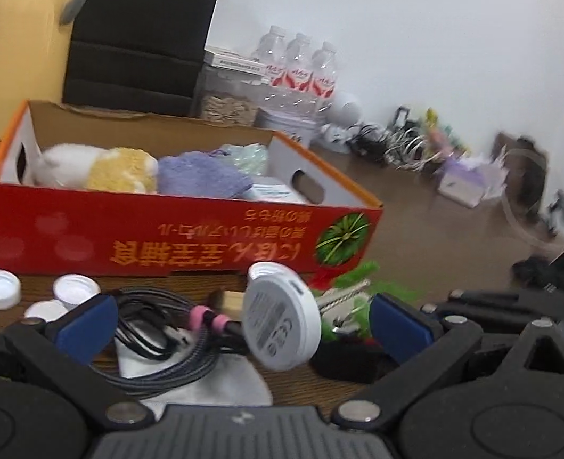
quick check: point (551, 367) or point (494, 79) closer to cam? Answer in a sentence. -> In the comparison between point (551, 367) and point (494, 79), the closer to the camera is point (551, 367).
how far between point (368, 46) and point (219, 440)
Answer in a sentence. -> From point (368, 46) to point (219, 440) it is 93.3 centimetres.
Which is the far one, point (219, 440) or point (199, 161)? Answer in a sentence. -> Between point (219, 440) and point (199, 161), the one lying at greater depth is point (199, 161).
